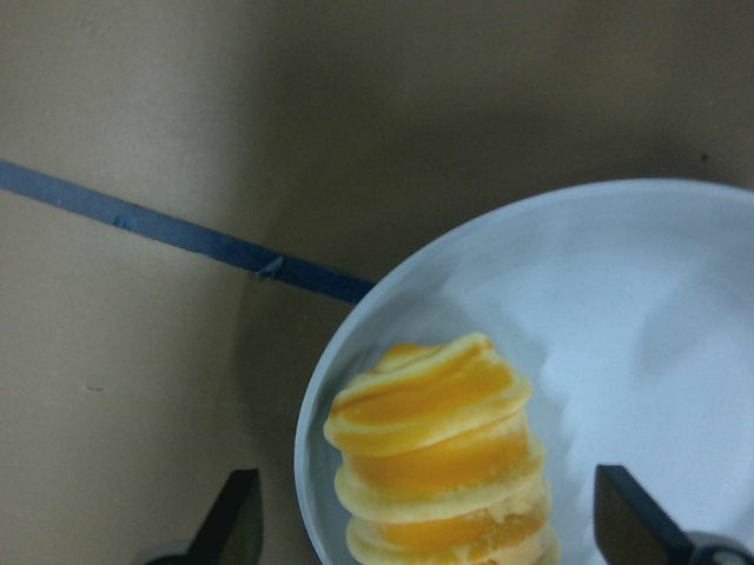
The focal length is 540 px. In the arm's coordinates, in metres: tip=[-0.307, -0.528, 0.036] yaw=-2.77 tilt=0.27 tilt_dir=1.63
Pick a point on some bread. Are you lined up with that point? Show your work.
Bread: pixel (441, 459)
Where the gripper would land: (422, 479)
Offset right in the image ≈ 0.005 m
Offset up in the image ≈ 0.009 m
Image right, in the arm's axes = (cos(yaw), sin(yaw)) = (cos(-2.77), sin(-2.77)) = (-0.932, -0.363)
Image up, in the arm's axes = (-sin(yaw), cos(yaw)) = (0.363, -0.932)
Move = offset right · image right + offset up · image up = 0.005 · (-0.932, -0.363) + 0.009 · (0.363, -0.932) = (-0.001, -0.010) m
New position = tip + move = (-0.307, -0.528) + (-0.001, -0.010) = (-0.308, -0.538) m
Distance to move = √((-0.001)² + (-0.010)²) = 0.010 m
Lined up (within 0.02 m)? 0.010 < 0.02, so yes
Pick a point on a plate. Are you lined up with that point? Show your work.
Plate: pixel (635, 317)
Where the gripper would land: (422, 479)
Offset right in the image ≈ 0.068 m
Offset up in the image ≈ 0.037 m
Image right, in the arm's axes = (cos(yaw), sin(yaw)) = (cos(-2.77), sin(-2.77)) = (-0.932, -0.363)
Image up, in the arm's axes = (-sin(yaw), cos(yaw)) = (0.363, -0.932)
Move = offset right · image right + offset up · image up = 0.068 · (-0.932, -0.363) + 0.037 · (0.363, -0.932) = (-0.050, -0.059) m
New position = tip + move = (-0.307, -0.528) + (-0.050, -0.059) = (-0.357, -0.587) m
Distance to move = √((-0.050)² + (-0.059)²) = 0.077 m
Lined up (within 0.02 m)? 0.077 ≥ 0.02, so no
